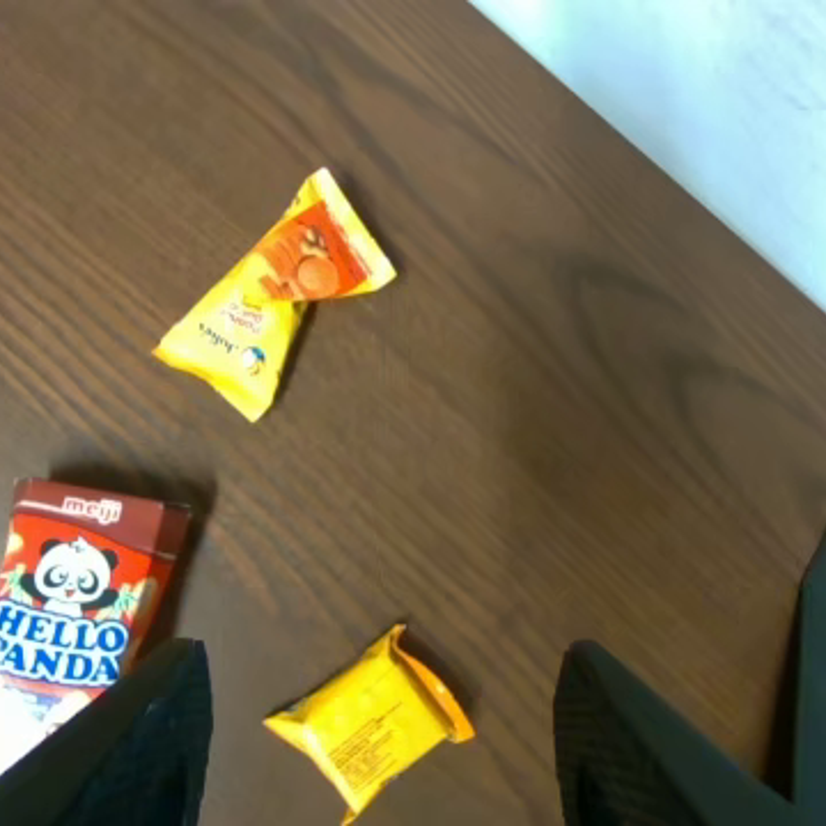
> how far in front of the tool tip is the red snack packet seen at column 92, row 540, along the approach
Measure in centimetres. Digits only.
18.8
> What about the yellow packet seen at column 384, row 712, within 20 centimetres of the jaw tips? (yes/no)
No.
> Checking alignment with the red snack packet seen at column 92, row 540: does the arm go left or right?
left
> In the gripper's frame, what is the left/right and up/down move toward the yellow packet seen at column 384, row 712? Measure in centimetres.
right 0.3; down 20.4
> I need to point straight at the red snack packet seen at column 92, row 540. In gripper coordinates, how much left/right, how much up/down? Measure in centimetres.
left 12.0; down 11.4
